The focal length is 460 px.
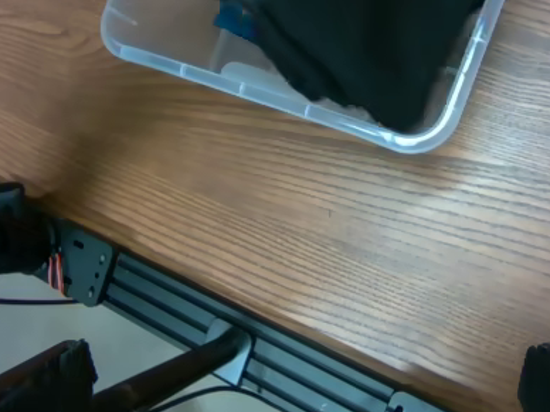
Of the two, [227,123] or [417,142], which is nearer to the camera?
[417,142]

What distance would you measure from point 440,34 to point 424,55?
0.66 inches

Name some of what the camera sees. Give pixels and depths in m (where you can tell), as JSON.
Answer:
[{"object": "thin black cable", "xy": [10, 302]}, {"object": "black slotted metal rail", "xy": [162, 302], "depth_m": 0.471}]

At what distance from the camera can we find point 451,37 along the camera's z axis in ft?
0.97

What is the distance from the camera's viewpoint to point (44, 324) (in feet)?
5.34

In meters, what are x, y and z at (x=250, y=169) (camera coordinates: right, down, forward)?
(-0.023, -0.036, 0.456)

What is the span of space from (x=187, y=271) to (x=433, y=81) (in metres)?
0.30

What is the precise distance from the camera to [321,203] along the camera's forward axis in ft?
1.40

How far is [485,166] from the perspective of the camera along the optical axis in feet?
1.21

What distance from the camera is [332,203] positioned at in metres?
0.42

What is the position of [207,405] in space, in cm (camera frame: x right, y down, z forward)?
(-17.1, 51.5, 120.3)

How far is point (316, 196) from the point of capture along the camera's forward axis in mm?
427

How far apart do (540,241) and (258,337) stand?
0.834ft

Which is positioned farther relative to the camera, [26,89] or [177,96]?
[26,89]

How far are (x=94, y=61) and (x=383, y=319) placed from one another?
1.406ft

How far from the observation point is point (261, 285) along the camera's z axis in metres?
0.45

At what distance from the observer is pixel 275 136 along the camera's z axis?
0.45 metres

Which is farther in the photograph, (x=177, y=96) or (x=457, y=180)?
(x=177, y=96)
